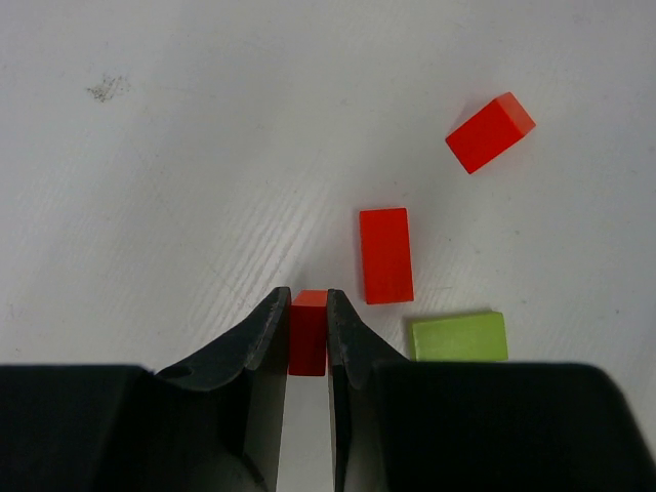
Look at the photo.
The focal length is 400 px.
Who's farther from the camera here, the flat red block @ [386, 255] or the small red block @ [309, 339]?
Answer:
The flat red block is further away.
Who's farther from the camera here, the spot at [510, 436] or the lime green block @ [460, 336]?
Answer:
The lime green block @ [460, 336] is further away.
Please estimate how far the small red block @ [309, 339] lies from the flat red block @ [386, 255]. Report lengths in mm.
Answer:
They're about 91 millimeters apart.
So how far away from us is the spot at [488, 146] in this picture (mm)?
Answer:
Close to 214 millimeters.
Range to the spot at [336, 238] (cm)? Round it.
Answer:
22 centimeters or so.
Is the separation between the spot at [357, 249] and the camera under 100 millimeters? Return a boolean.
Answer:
False
